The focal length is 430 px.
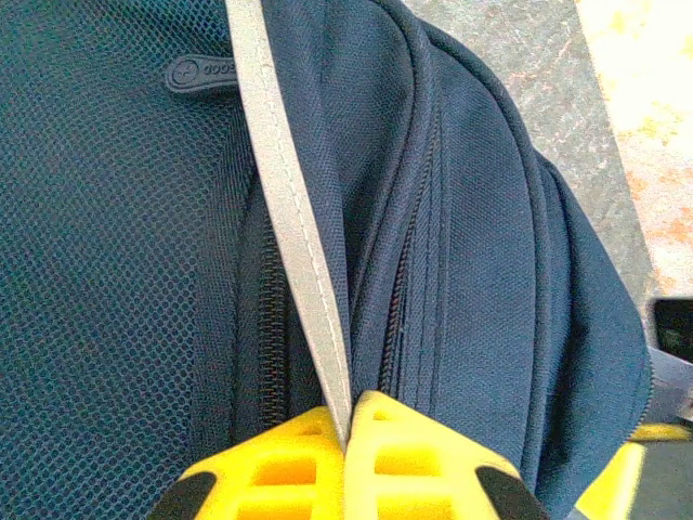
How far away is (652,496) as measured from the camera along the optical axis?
6.31 inches

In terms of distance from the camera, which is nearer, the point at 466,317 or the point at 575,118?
the point at 466,317

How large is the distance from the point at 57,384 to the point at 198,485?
0.063 metres

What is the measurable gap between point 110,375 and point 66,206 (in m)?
0.045

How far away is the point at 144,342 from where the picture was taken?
4.21 inches

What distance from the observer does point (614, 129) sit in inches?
22.72

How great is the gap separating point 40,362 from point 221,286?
0.046m

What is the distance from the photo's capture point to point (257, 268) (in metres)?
0.110

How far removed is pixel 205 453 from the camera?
101mm

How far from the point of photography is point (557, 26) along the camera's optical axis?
522 millimetres

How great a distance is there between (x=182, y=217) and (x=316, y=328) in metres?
0.060

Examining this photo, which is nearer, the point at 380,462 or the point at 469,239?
the point at 380,462

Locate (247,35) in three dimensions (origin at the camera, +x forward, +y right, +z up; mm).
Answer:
(89, -20, 48)

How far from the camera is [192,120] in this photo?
127 mm

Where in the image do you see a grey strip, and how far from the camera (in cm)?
[290, 207], 8.1 cm

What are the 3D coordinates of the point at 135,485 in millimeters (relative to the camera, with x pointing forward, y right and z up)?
(98, -48, -52)

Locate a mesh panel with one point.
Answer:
(109, 272)

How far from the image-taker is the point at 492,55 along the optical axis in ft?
1.526

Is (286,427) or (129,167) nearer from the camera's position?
(286,427)
